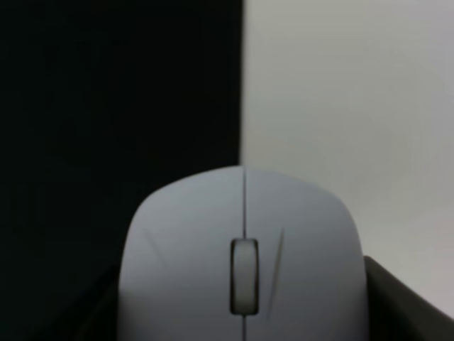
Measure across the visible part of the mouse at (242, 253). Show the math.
Physical size: about 5.7 cm
Endpoints: (123, 253), (362, 253)
Size in pixels = 362 - 123 = 239 px
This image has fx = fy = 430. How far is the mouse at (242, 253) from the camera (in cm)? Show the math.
Depth = focal length * physical size / size in pixels = 430 * 5.7 / 239 = 10.3 cm
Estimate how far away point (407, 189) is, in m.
0.221
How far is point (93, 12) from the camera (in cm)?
21.0
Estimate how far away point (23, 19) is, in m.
0.209
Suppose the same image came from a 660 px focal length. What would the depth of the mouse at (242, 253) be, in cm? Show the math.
Depth = focal length * physical size / size in pixels = 660 * 5.7 / 239 = 15.7 cm
